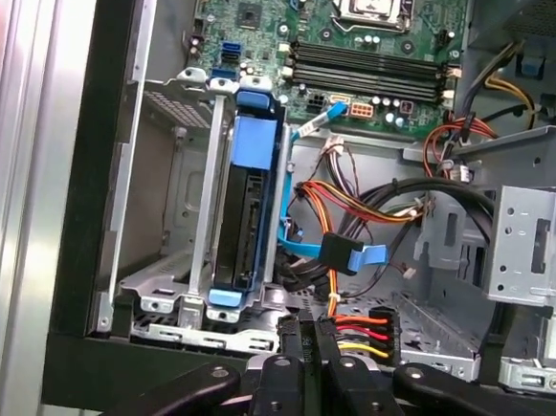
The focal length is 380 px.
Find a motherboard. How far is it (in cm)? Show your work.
Location: (364, 32)
Endpoints: (189, 47), (461, 47)
Size in the image = 461 − 189 = 272 px
Real size ≈ 24.9 cm
Distance from the camera = focal length × real size ÷ size in the image = 380 × 24.9 ÷ 272 = 34.8 cm
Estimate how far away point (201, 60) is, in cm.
34.4
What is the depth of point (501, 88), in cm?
30.2
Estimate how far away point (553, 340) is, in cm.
19.9
